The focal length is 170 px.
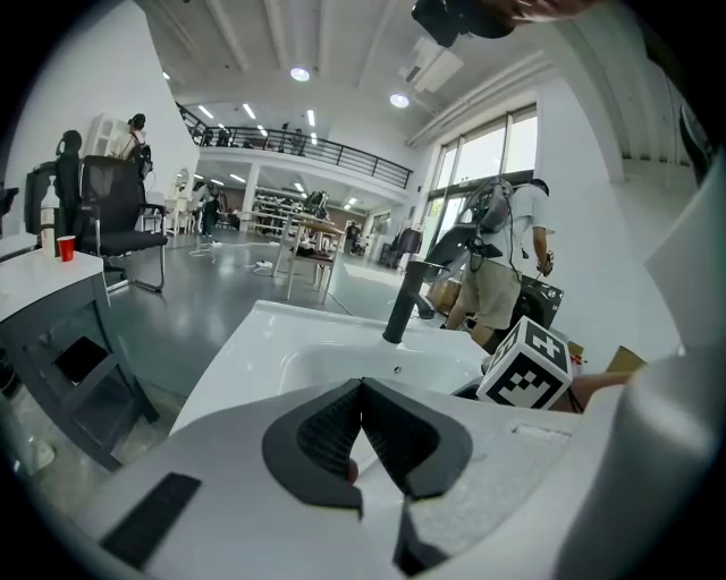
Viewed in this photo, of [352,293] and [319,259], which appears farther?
[352,293]

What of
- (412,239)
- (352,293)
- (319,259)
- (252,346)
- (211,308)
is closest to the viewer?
(252,346)

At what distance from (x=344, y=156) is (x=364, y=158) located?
68.9 centimetres

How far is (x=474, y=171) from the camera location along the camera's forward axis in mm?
3031

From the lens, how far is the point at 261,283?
1.64 meters

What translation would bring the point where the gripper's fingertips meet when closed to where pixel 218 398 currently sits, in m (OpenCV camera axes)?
(-0.174, 0.070, 0.035)

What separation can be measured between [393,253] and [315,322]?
5284mm

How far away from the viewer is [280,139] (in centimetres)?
443.1

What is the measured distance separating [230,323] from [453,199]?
192.88 inches

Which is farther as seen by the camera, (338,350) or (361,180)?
(361,180)

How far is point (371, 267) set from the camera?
4.40m

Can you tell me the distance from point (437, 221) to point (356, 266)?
2510 millimetres

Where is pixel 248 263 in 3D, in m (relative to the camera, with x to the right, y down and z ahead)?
(-1.587, -0.397, 2.153)

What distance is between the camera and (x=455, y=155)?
357.8 cm

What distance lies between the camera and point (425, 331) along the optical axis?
0.46m

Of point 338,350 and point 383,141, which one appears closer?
point 338,350

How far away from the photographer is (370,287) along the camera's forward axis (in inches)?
103.85

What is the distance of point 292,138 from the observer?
4.46 metres

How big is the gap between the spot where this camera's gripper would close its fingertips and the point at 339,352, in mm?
212

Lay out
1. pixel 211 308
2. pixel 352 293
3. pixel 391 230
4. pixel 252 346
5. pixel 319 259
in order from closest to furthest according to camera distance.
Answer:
1. pixel 252 346
2. pixel 211 308
3. pixel 319 259
4. pixel 352 293
5. pixel 391 230

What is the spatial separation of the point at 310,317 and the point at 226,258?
8.417ft

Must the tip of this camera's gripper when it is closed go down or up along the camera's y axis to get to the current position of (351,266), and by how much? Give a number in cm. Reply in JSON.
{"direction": "up", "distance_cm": 61.5}

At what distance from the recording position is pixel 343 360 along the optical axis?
0.31 metres

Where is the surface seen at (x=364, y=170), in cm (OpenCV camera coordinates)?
(9.5, -409.5, 509.7)

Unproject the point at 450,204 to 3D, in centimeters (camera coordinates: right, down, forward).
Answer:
(225.4, -221.4, 380.3)

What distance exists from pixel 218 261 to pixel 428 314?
2.65 metres

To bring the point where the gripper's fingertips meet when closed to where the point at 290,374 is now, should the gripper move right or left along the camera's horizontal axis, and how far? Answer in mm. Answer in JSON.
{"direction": "left", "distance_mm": 112}
